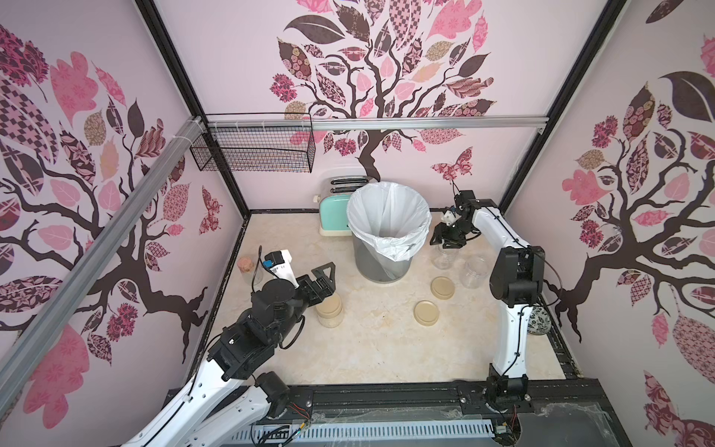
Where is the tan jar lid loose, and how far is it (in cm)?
(442, 287), 98.3 cm
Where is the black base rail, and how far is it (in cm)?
(584, 411), 74.0 cm
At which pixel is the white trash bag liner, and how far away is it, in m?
(395, 219), 0.989 m
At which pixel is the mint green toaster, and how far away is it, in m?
(333, 198), 1.022 m
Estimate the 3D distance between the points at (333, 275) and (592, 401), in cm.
81.9
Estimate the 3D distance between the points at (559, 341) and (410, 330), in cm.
51.3
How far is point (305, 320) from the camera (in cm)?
59.3
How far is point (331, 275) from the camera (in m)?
0.627
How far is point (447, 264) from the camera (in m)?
1.056
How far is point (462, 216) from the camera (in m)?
0.796
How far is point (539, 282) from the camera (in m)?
0.601
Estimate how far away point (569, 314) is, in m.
0.902
